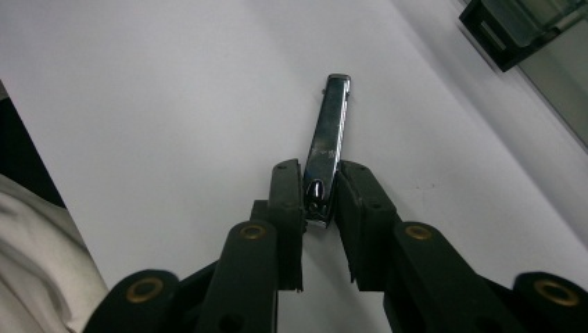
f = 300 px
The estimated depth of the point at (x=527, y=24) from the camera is 8.7 centimeters.
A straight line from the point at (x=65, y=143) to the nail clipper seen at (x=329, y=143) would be 10.9 centimeters long.
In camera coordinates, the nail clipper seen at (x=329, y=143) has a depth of 9.3 centimeters.
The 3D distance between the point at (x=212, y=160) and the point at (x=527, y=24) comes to 11.1 centimeters.
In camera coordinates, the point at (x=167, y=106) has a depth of 12.2 centimeters.
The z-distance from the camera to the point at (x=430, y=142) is 11.2 centimeters.
